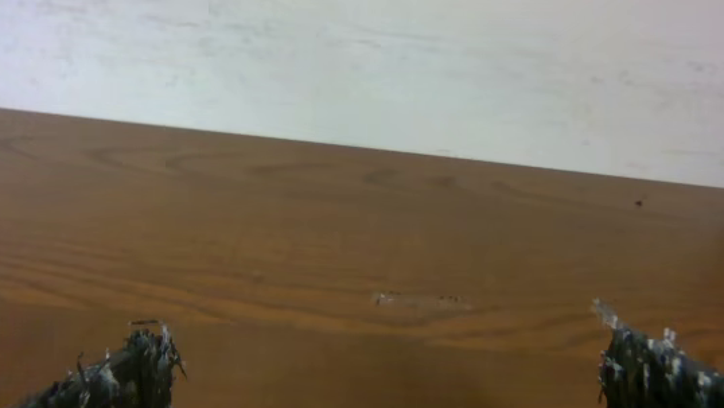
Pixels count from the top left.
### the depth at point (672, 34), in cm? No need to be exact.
Approximately 53 cm.

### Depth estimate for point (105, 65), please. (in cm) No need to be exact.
Approximately 59 cm.

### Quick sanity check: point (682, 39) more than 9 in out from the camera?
Yes.

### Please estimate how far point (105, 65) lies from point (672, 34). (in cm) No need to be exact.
Approximately 73 cm.

